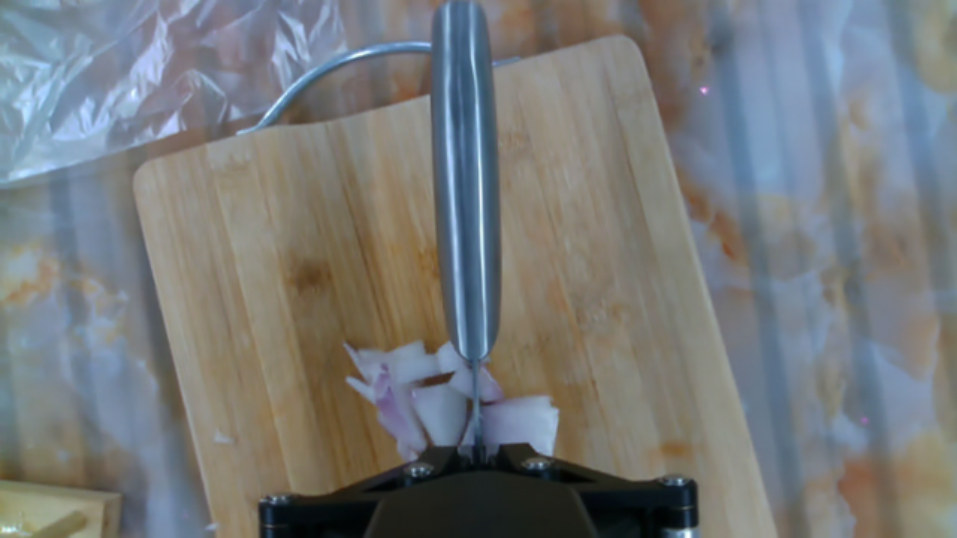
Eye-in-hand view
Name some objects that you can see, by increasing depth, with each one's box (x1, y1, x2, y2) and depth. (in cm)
chopped onion piece: [462, 396, 559, 456], 28.4 cm
chopped onion piece: [411, 384, 468, 447], 28.5 cm
chopped onion piece: [390, 351, 441, 384], 28.8 cm
chopped onion piece: [374, 374, 428, 453], 28.8 cm
chopped onion piece: [435, 342, 468, 374], 29.1 cm
chopped onion piece: [449, 366, 504, 402], 29.1 cm
chopped onion piece: [387, 341, 428, 362], 29.4 cm
chopped onion piece: [344, 344, 389, 384], 29.6 cm
wooden cutting board: [135, 37, 775, 538], 30.2 cm

